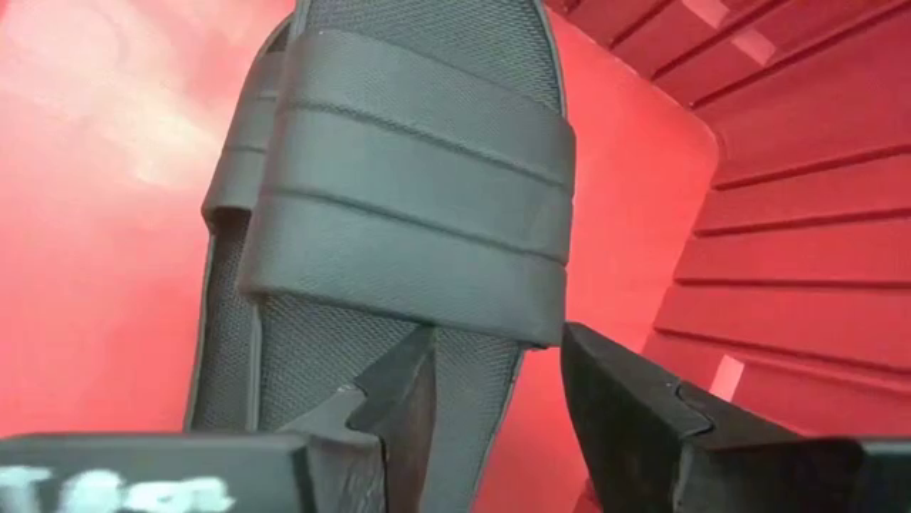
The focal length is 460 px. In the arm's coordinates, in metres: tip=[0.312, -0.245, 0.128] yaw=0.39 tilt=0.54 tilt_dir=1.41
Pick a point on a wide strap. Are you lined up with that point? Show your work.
Wide strap: pixel (413, 218)
Spot straight below the gripper: (498, 336)
Error right in the image ≈ -0.023 m
Error up in the image ≈ 0.026 m
Image right, in the arm's axes = (cos(yaw), sin(yaw)) = (cos(0.39), sin(0.39)) = (0.925, 0.380)
Image up, in the arm's axes = (-sin(yaw), cos(yaw)) = (-0.380, 0.925)
Move = error right × image right + error up × image up = -0.023 × (0.925, 0.380) + 0.026 × (-0.380, 0.925) = (-0.031, 0.015) m
Goal = tip + move = (0.312, -0.245) + (-0.031, 0.015) = (0.281, -0.230) m
Distance to move = √((-0.031)² + 0.015²) = 0.034 m
Lined up (within 0.02 m)? 0.034 ≥ 0.02, so no
